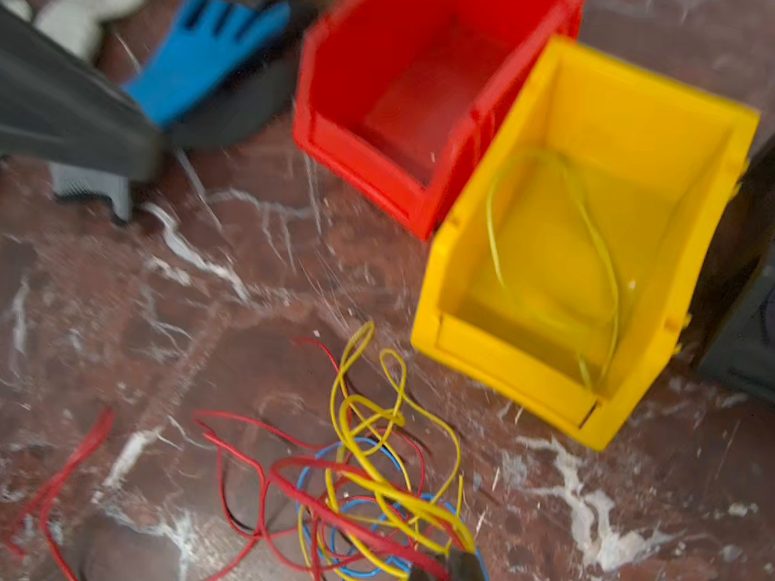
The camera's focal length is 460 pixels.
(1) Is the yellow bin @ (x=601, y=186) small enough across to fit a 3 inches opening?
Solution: no
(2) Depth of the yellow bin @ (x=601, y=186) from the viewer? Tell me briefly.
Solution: About 12.7 inches from the camera.
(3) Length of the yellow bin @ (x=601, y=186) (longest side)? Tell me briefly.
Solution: Best guess, 7.3 inches.
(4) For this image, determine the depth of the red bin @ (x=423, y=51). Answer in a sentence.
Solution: It's about 14.4 inches away.
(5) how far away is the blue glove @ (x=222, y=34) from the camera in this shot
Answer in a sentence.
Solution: It's about 14.1 inches away.
